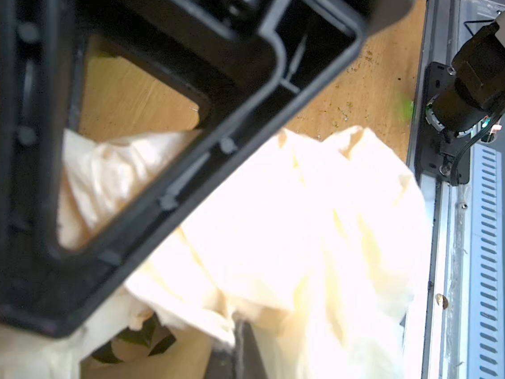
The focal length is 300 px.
**Question:** side-to-side offset of the thin white banana-printed plastic bag at (296, 252) from fingertips
**Answer:** Right by 0.02 m

